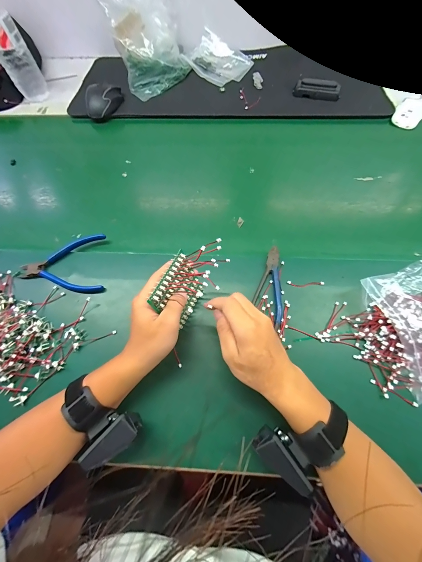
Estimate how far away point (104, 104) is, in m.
0.561
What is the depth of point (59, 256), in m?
0.384
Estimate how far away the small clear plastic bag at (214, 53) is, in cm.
65.8
